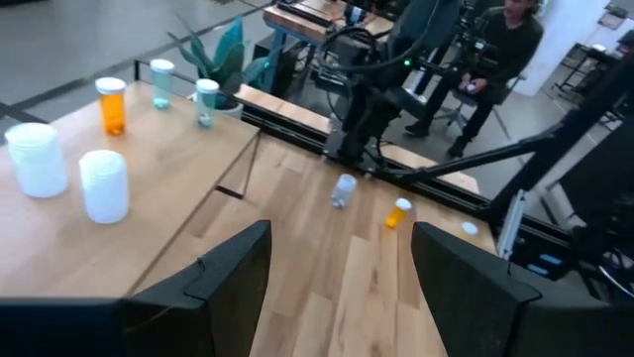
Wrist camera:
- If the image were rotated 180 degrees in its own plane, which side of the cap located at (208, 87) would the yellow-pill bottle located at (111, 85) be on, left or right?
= right
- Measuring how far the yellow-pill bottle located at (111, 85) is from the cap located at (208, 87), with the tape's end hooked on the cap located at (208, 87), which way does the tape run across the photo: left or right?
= left
